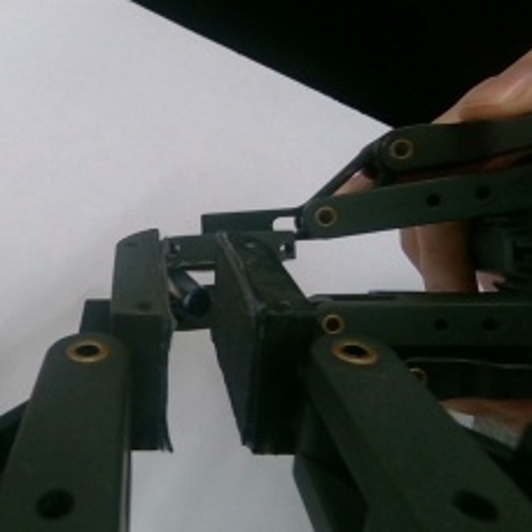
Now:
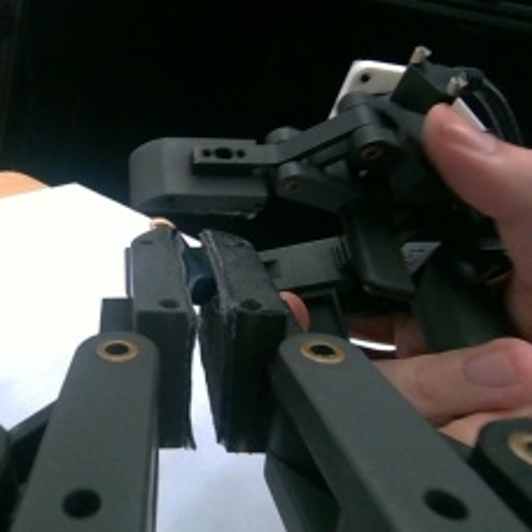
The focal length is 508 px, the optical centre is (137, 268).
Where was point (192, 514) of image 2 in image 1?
hidden
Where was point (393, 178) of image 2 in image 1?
moved
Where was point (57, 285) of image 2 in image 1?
[9, 91]
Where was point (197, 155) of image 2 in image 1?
moved
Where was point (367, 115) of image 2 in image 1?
moved
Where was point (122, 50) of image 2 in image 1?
out of view
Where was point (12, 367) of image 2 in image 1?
out of view
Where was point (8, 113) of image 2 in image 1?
out of view
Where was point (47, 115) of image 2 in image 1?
out of view
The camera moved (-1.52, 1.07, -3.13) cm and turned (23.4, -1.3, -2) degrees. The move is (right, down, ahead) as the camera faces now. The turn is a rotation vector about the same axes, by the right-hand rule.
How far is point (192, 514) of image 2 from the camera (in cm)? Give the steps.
In image 1: hidden, so can't triangulate
Estimated depth: about 24.9 cm
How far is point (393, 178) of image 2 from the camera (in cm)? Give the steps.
In image 1: it moved, so can't triangulate
Estimated depth: about 15.2 cm
